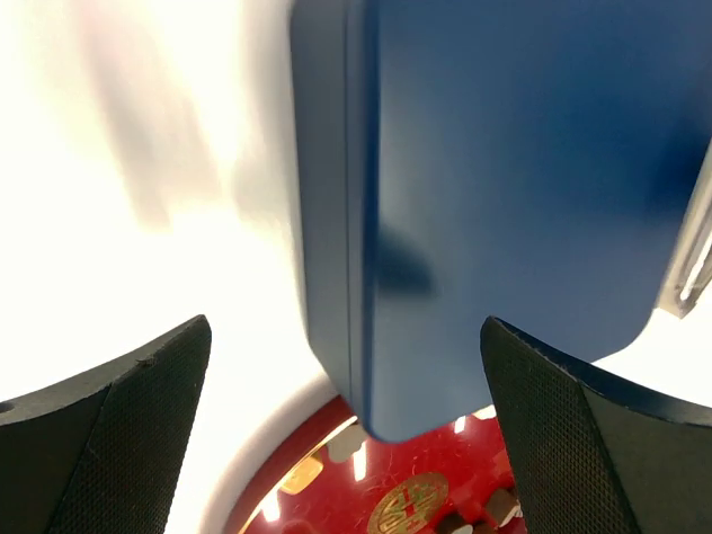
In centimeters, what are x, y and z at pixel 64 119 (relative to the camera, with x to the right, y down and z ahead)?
(-9.7, -4.9, 14.6)

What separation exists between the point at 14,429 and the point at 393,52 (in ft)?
0.377

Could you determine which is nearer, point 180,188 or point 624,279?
point 180,188

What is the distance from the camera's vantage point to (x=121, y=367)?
0.315ft

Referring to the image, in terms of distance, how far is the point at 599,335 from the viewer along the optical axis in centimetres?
22.9

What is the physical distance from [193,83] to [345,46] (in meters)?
0.065

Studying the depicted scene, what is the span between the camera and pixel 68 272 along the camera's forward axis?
16.5cm

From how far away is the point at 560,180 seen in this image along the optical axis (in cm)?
16.8

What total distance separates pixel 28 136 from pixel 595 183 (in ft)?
0.681

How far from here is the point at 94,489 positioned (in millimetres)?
80

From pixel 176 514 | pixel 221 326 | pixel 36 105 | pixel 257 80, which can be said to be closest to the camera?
pixel 36 105

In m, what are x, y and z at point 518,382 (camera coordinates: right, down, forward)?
(0.043, 0.030, 0.115)

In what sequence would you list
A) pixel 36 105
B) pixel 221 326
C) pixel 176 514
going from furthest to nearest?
1. pixel 176 514
2. pixel 221 326
3. pixel 36 105

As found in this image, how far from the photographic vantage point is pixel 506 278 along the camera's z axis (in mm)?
176

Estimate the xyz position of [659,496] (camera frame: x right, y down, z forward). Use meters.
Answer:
(0.045, 0.034, 0.065)

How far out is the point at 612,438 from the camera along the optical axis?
0.246ft

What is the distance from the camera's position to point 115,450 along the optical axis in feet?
0.287

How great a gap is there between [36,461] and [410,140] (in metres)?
0.114

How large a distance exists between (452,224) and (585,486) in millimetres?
89

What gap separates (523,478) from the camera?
11.3cm

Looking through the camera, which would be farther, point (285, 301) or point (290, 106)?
point (285, 301)

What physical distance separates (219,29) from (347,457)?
21.8 centimetres

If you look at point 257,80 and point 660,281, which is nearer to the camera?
point 257,80
